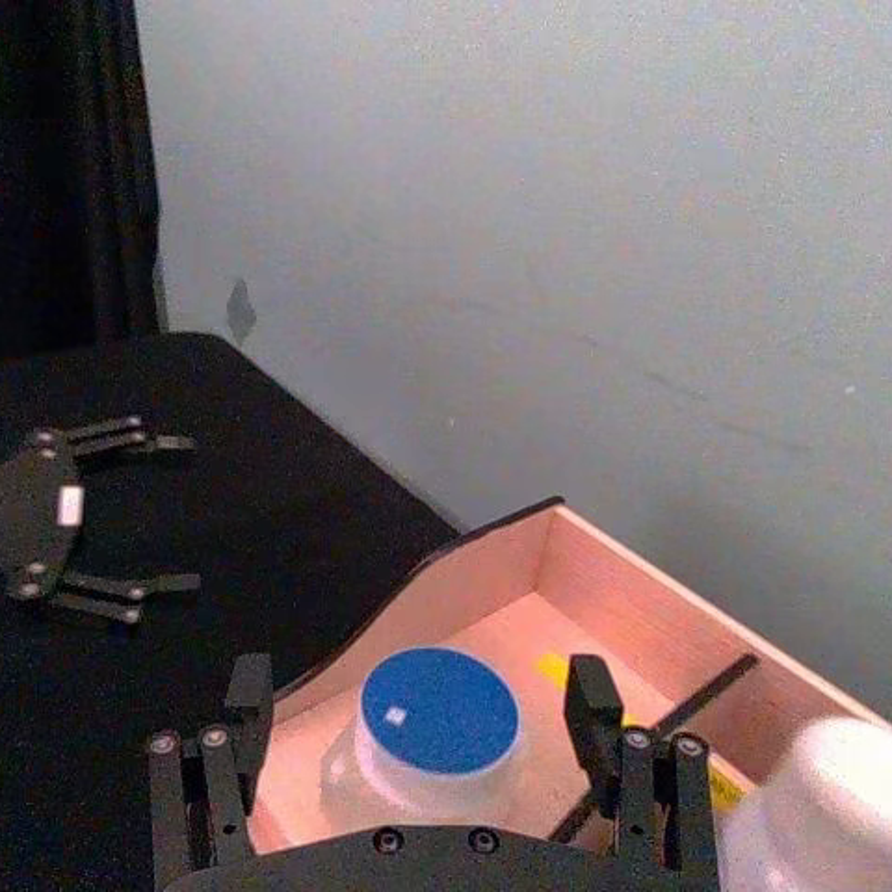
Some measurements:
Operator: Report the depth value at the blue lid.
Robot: About 0.232 m
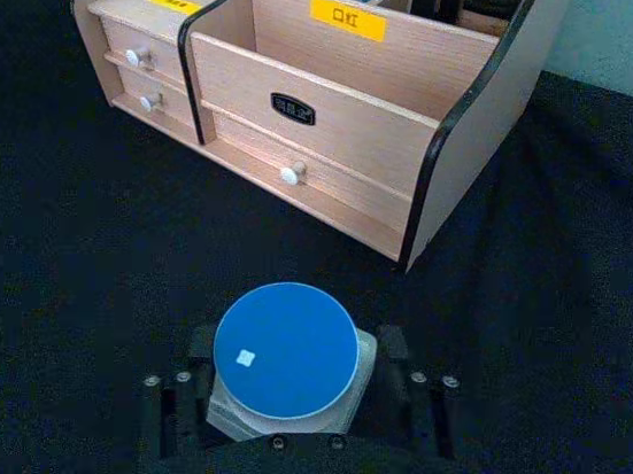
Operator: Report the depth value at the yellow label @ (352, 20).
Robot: About 0.255 m
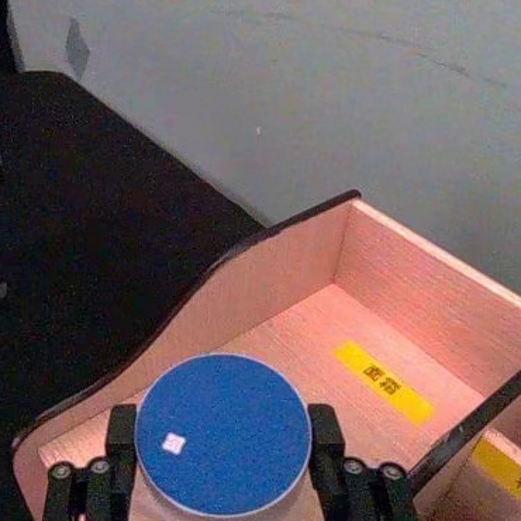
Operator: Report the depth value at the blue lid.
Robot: About 0.148 m
